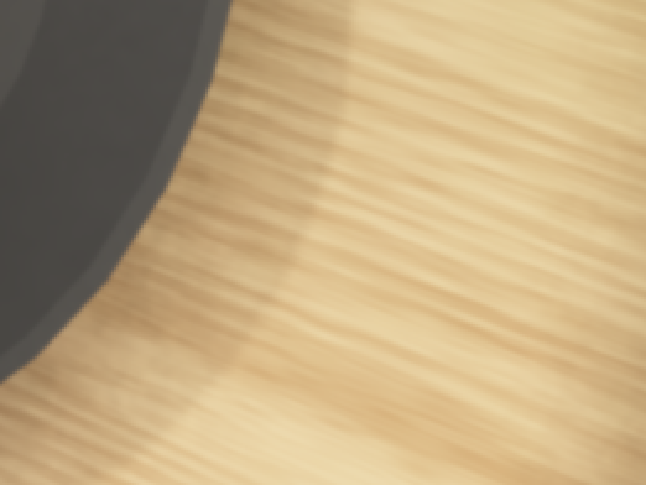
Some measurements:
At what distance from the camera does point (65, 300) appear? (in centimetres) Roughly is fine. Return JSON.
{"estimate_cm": 14}
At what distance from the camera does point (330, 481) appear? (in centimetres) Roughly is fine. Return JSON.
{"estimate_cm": 15}
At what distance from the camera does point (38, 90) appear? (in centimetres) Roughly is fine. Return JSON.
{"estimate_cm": 16}
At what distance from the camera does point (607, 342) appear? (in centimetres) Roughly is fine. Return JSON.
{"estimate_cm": 14}
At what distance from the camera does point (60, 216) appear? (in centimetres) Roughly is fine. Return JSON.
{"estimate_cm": 14}
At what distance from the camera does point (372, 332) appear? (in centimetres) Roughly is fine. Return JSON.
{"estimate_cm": 15}
